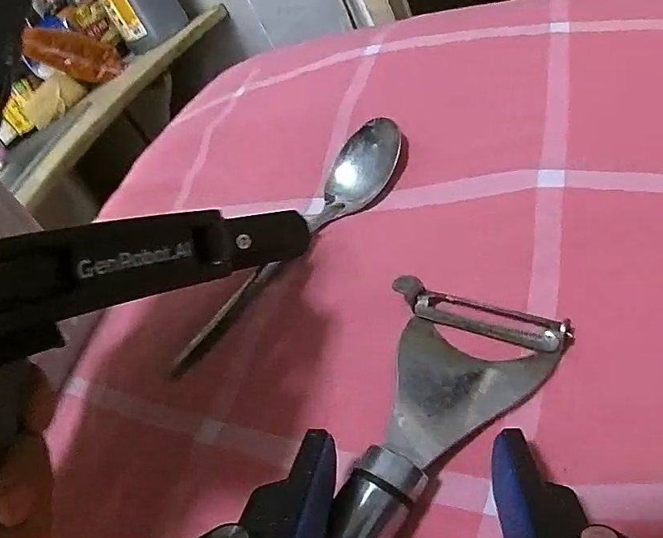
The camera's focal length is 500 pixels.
Question: Could you estimate how far the spot at 527,418 is from the camera?
Answer: Approximately 11.4 centimeters.

Question: Find the real distance, not the image one, between the spot at 536,220 and the spot at 299,97.
Answer: Approximately 16.6 centimeters.

Question: Range to the spot at 581,472?
Answer: Approximately 9.7 centimeters.

Question: The spot at 412,262 is less than 30 centimeters from camera, true?
Answer: Yes.

Question: In this picture, how far from the camera is the spot at 299,97?
Answer: Approximately 26.9 centimeters.

